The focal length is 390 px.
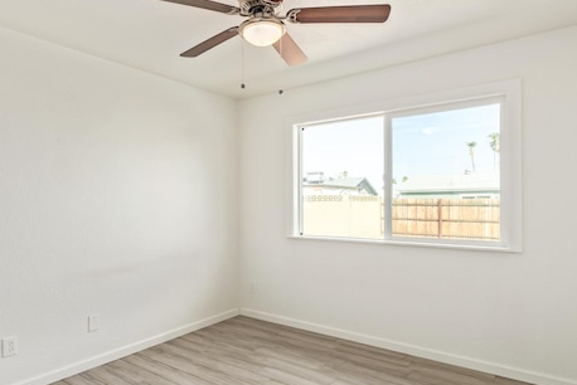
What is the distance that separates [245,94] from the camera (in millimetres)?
4395

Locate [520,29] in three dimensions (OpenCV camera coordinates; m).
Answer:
(1.58, -1.12, 2.92)

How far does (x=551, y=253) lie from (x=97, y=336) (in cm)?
345

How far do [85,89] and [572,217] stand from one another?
3.66 m

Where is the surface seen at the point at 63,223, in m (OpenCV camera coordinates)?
(-1.70, 0.23, 2.81)

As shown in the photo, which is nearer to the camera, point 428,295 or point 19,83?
point 19,83

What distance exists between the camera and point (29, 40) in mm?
2627

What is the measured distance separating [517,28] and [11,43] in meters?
3.45

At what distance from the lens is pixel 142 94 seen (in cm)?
346

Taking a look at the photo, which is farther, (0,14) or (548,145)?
(548,145)

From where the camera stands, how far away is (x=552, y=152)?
2.95 meters

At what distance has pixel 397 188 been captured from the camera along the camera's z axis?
11.9ft

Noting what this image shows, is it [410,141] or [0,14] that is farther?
[410,141]

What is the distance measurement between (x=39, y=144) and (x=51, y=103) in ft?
1.04

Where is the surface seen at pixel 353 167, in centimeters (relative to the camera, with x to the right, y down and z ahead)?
(62, -23, 391)

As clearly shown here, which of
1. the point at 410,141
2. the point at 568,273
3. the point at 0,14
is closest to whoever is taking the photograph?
the point at 0,14

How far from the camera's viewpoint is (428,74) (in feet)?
11.2

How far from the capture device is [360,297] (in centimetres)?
369

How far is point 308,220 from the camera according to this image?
420 cm

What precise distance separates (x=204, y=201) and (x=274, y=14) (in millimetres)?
2454

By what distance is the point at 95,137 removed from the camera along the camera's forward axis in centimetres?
305

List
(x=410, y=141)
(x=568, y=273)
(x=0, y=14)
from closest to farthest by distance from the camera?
(x=0, y=14) → (x=568, y=273) → (x=410, y=141)

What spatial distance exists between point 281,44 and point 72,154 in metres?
1.81
